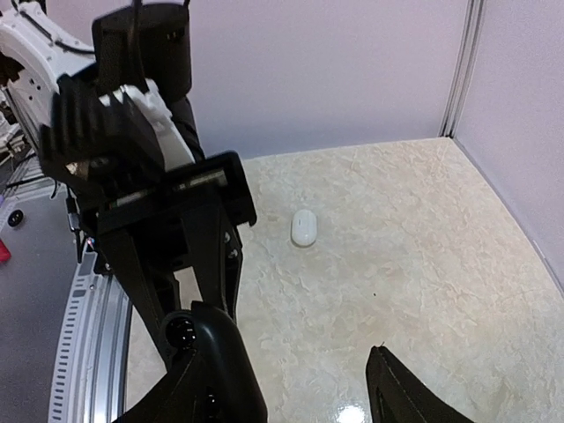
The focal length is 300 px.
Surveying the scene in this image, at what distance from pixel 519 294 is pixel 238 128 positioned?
0.634m

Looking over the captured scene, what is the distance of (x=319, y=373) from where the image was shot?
0.335m

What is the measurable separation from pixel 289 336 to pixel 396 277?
0.180 metres

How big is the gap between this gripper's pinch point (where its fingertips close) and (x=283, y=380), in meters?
0.285

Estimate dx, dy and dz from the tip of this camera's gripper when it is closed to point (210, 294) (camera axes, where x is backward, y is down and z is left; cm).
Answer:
(-3.9, -1.4, 3.5)

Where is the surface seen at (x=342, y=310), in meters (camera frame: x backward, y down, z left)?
(-0.392, 0.137, -0.081)

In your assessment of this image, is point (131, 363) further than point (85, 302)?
No

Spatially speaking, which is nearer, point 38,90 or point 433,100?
point 38,90

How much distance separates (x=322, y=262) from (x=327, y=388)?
18.8 centimetres

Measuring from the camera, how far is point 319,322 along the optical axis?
0.384 metres

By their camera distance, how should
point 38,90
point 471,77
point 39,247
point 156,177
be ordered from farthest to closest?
point 471,77 > point 39,247 > point 38,90 > point 156,177

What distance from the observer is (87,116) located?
0.073 m

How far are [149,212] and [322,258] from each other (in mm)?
344

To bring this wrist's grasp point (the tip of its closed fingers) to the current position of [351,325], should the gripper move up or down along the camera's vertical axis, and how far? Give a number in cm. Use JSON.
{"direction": "down", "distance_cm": 10.1}

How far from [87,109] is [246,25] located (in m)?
0.514

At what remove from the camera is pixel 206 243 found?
5.40 inches

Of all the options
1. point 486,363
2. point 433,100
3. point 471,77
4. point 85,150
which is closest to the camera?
point 85,150

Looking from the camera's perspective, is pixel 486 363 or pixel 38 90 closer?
pixel 38 90

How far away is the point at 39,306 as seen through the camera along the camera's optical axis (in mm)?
400

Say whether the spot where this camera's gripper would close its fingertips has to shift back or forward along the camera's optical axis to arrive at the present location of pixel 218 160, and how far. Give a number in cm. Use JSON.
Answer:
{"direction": "forward", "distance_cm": 6.6}

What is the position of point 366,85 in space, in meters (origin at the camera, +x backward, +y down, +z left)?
(-0.601, -0.273, -0.180)

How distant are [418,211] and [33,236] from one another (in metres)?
0.807

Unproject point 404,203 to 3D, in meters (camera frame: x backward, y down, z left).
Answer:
(-0.519, -0.013, -0.222)

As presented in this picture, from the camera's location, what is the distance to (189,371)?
78 millimetres

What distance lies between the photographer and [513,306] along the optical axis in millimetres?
358

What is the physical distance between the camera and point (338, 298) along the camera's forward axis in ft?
1.330

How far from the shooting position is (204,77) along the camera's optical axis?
543 mm
